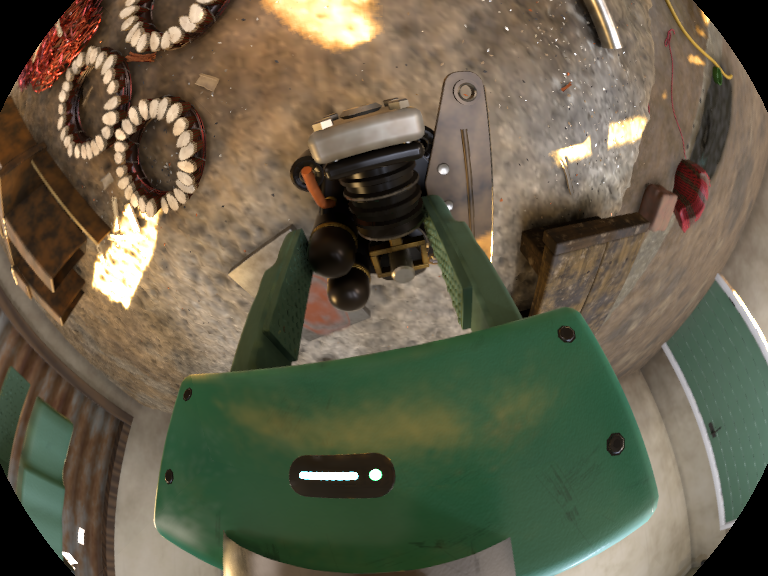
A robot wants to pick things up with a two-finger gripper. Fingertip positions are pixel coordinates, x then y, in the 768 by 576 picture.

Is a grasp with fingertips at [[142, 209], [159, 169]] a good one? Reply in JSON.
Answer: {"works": true}

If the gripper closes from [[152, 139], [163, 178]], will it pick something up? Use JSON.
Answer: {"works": false, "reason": "misses"}

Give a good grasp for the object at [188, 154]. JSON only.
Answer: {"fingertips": [[146, 92], [156, 131]]}

